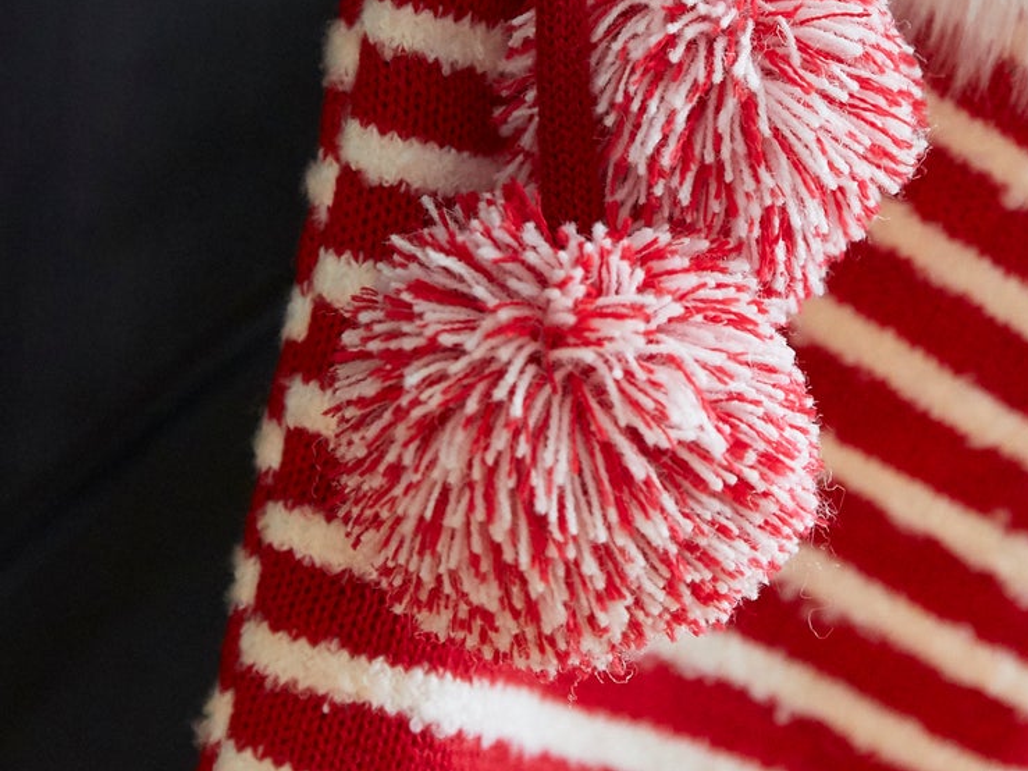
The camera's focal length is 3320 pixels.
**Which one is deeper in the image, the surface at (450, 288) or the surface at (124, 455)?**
surface at (124, 455)

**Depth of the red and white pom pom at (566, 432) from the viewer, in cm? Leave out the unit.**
49.3

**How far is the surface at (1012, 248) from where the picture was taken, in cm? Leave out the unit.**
60.5

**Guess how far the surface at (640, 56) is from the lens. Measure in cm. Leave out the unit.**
50.7

